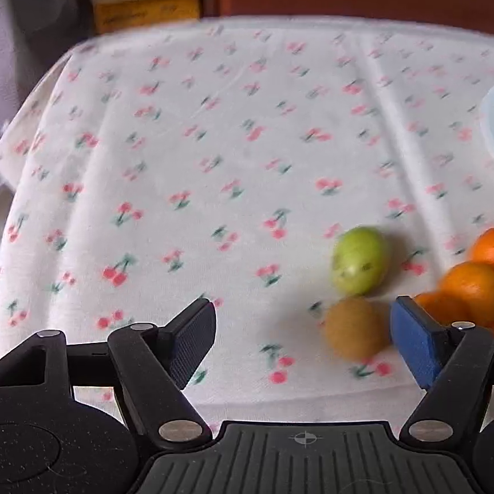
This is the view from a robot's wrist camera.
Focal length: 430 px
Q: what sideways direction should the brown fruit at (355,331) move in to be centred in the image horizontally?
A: Left
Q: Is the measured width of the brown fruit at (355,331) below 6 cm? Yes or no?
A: Yes
